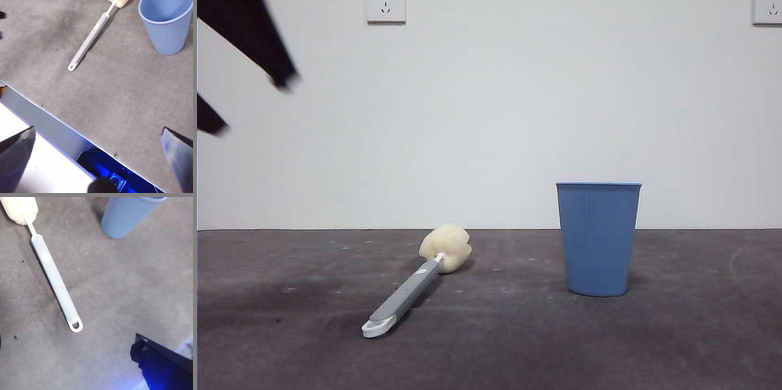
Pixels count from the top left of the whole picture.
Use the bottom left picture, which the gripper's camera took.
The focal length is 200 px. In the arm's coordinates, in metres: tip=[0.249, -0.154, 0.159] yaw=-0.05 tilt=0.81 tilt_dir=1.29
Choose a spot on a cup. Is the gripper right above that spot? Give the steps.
Cup: pixel (127, 216)
Going straight down, the gripper lands at: (42, 366)
Error right in the image ≈ 0.120 m
Error up in the image ≈ 0.227 m
Image right, in the arm's axes = (cos(yaw), sin(yaw)) = (cos(-0.05), sin(-0.05)) = (0.999, -0.050)
Image up, in the arm's axes = (-sin(yaw), cos(yaw)) = (0.050, 0.999)
Move = error right · image right + error up · image up = 0.120 · (0.999, -0.050) + 0.227 · (0.050, 0.999) = (0.131, 0.221) m
Target = tip + move = (0.249, -0.154) + (0.131, 0.221) = (0.380, 0.067) m
Length of the move = √(0.131² + 0.221²) = 0.257 m
Lined up (within 0.02 m)? 0.257 ≥ 0.02, so no
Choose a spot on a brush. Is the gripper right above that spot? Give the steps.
Brush: pixel (56, 281)
Going straight down, the gripper lands at: (42, 366)
Error right in the image ≈ 0.014 m
Error up in the image ≈ 0.121 m
Image right, in the arm's axes = (cos(yaw), sin(yaw)) = (cos(-0.05), sin(-0.05)) = (0.999, -0.050)
Image up, in the arm's axes = (-sin(yaw), cos(yaw)) = (0.050, 0.999)
Move = error right · image right + error up · image up = 0.014 · (0.999, -0.050) + 0.121 · (0.050, 0.999) = (0.020, 0.120) m
Target = tip + move = (0.249, -0.154) + (0.020, 0.120) = (0.269, -0.034) m
Length of the move = √(0.020² + 0.120²) = 0.122 m
Lined up (within 0.02 m)? 0.122 ≥ 0.02, so no
